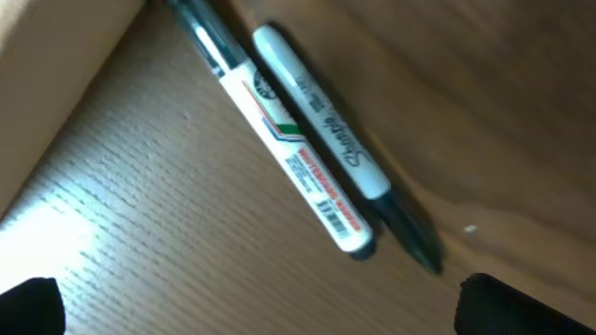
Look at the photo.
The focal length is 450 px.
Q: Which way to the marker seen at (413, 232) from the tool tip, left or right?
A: I'd say right.
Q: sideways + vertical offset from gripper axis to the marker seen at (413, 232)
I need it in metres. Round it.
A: Go 0.07 metres to the right and 0.05 metres down.
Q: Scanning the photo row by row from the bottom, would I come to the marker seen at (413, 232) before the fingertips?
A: No.
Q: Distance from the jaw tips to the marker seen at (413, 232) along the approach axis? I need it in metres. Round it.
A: Close to 0.09 metres.
